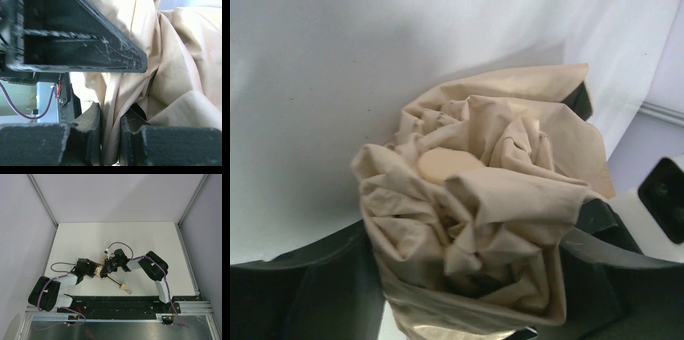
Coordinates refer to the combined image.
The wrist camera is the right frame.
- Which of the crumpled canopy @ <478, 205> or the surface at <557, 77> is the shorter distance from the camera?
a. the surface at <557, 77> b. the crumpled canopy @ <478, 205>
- b.
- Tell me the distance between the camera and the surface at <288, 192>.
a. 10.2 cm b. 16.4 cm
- a.
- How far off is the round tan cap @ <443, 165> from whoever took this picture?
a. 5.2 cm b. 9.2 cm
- b.
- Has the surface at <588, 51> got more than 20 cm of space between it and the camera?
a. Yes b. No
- a.
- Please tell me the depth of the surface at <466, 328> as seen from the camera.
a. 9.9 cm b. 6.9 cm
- a.
